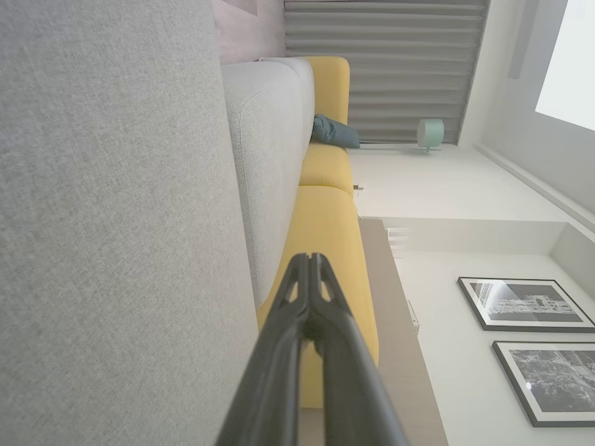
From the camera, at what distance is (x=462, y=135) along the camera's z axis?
3380 mm

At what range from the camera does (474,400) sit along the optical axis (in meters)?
1.17

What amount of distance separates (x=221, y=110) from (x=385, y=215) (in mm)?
1838

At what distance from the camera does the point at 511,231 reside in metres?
1.99

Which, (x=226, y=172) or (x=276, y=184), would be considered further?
(x=276, y=184)

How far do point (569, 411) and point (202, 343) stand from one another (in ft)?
5.09

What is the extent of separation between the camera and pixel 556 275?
1847 mm

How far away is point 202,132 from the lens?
29.7 centimetres

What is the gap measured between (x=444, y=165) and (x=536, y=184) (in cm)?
78.5

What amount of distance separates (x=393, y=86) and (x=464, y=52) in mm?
755

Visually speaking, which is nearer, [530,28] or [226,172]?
[226,172]

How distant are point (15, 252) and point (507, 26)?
13.124ft

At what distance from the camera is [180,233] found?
248 mm

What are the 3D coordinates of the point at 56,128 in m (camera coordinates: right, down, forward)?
(-0.110, -0.043, 0.140)

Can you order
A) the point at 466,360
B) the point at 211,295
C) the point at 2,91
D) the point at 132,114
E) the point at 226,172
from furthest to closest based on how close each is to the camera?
the point at 466,360 > the point at 226,172 > the point at 211,295 > the point at 132,114 > the point at 2,91

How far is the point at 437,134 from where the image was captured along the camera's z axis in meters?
3.12

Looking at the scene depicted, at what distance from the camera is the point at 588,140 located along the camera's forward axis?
6.661 ft

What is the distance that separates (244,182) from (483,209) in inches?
80.27

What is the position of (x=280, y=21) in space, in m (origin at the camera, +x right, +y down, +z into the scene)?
(-0.161, -1.901, 2.893)

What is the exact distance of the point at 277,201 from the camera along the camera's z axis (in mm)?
849

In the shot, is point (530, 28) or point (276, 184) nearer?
point (276, 184)

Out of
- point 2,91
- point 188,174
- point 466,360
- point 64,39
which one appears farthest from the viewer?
point 466,360

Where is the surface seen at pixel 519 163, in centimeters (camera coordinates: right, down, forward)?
(207.7, -55.9, 274.1)
